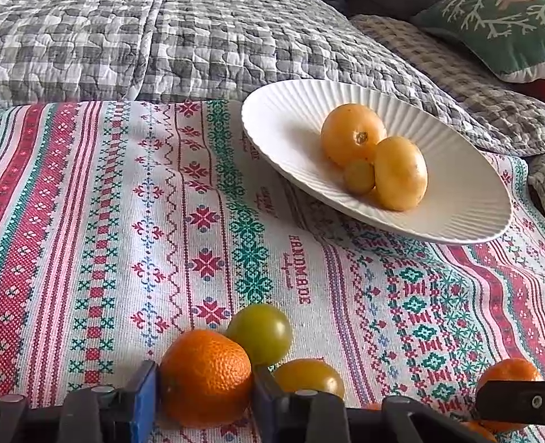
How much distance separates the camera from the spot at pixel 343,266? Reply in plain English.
Looking through the camera, the spot at pixel 343,266 is about 22.7 centimeters away.

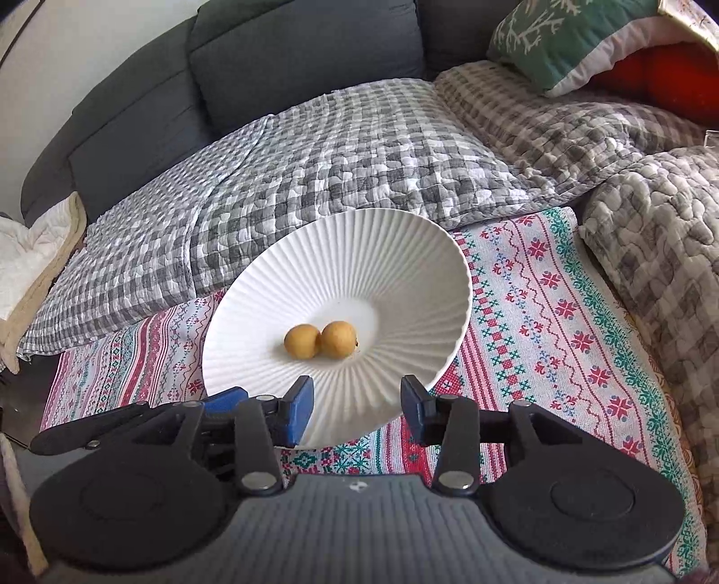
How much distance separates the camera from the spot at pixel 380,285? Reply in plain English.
Looking through the camera, the spot at pixel 380,285 is about 26.4 centimeters away.

